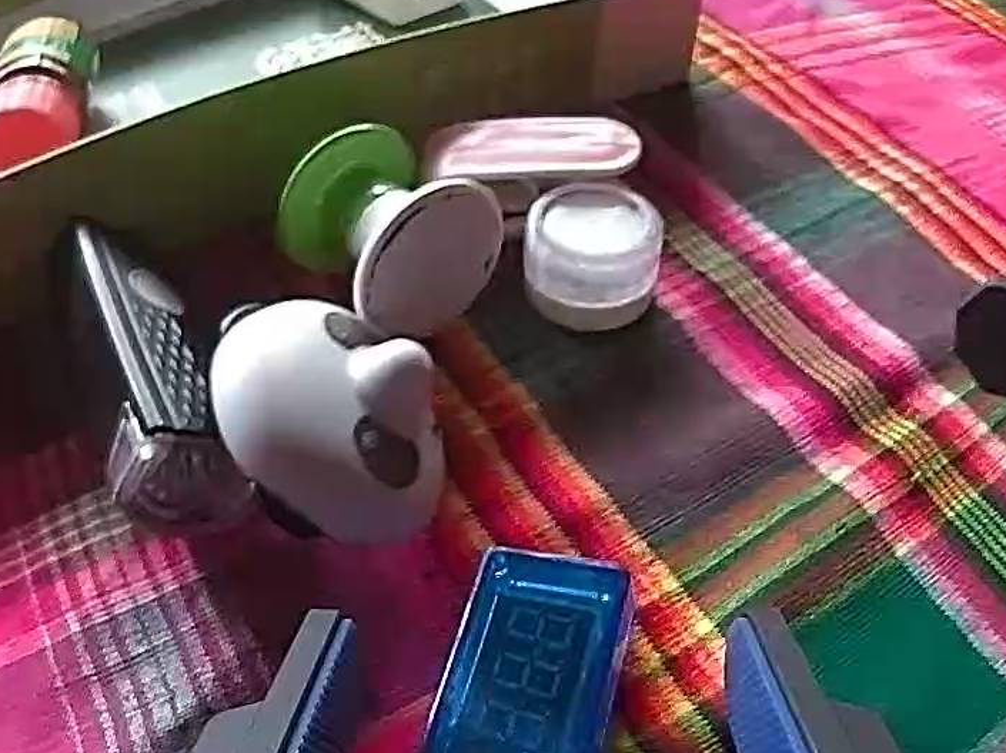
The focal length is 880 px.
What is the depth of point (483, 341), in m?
0.172
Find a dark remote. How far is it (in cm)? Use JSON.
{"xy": [149, 361], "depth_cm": 13.1}
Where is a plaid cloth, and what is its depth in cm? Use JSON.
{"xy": [898, 119], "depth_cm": 23.9}
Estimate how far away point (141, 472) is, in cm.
12.1
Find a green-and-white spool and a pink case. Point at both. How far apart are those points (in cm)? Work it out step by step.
Green-and-white spool: at (384, 226), depth ≈ 14.7 cm
Pink case: at (534, 144), depth ≈ 17.9 cm
Gap across the image ≈ 3.5 cm
Depth gap = 17.9 - 14.7 = 3.2 cm
Straight-line distance = √(gap across the image² + depth gap²) = √(3.5² + 3.2²) = 4.7 cm
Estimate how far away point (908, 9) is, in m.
0.301
